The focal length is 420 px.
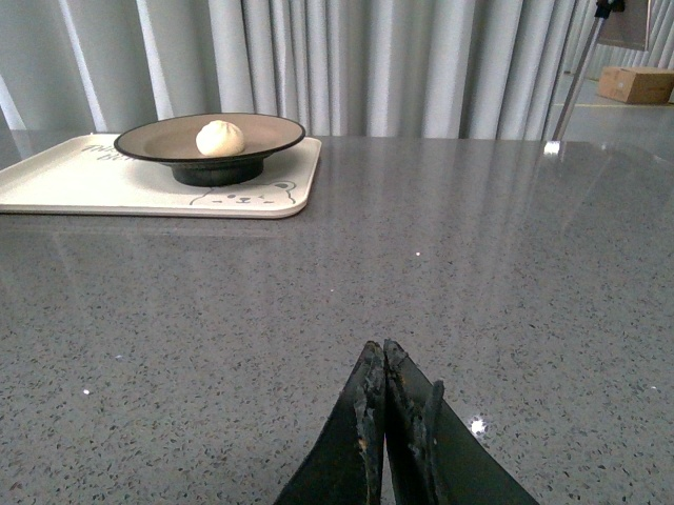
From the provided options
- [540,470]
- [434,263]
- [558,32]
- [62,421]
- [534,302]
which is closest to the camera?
[540,470]

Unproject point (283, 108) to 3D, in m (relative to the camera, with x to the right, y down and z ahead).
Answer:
(-0.088, -0.245, 0.688)

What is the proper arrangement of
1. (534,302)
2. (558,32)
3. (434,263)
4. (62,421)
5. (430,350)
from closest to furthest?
(62,421) < (430,350) < (534,302) < (434,263) < (558,32)

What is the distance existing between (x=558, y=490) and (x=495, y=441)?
3.2cm

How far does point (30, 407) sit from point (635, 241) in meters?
0.483

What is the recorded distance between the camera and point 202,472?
0.621ft

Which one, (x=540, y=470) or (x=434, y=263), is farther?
(x=434, y=263)

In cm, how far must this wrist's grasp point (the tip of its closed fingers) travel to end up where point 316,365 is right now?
15.4

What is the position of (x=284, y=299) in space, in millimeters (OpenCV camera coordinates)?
(-38, 30, 305)

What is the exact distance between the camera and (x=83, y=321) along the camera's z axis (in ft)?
0.924

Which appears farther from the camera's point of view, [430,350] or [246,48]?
[246,48]

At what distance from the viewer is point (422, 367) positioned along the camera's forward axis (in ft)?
0.813

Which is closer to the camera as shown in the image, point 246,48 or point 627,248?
point 627,248

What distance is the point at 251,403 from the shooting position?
22.3 cm

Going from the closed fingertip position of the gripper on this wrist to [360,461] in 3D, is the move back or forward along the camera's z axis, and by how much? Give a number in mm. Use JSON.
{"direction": "back", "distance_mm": 37}

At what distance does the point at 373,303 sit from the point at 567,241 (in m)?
0.213

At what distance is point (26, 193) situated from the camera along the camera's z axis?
0.470m

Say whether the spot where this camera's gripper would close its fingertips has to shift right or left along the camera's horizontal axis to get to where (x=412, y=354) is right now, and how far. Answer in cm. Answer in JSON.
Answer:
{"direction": "right", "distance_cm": 3.8}

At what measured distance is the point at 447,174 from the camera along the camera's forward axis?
1.806 ft

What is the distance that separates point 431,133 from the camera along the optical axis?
722 millimetres

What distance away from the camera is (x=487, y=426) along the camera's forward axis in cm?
21.1

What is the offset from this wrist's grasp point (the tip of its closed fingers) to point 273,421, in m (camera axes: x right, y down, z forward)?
(-0.041, 0.061, 0.113)

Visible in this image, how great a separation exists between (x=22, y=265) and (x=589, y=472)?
0.417 m

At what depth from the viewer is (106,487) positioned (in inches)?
7.23

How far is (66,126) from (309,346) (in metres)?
0.756

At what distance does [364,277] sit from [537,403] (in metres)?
0.152

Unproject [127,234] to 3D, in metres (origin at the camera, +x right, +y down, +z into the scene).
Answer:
(-0.197, -0.022, 0.393)
